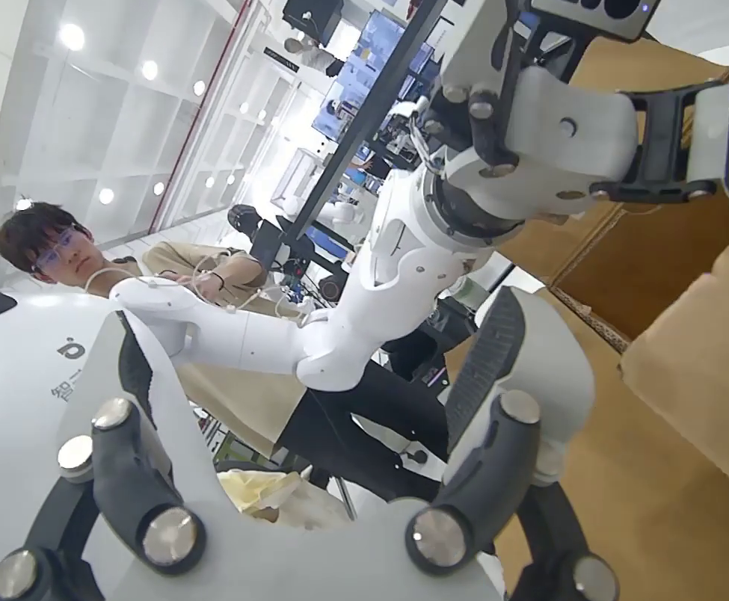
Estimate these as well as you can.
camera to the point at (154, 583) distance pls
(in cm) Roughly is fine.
Estimated at 6 cm.
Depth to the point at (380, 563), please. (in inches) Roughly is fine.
That's 3 in.
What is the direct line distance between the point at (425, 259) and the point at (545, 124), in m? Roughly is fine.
Best guess: 0.15 m.
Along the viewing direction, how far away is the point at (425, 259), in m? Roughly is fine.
Roughly 0.31 m.
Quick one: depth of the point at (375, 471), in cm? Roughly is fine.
I'd estimate 93 cm.
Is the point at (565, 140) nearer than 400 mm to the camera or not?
Yep.
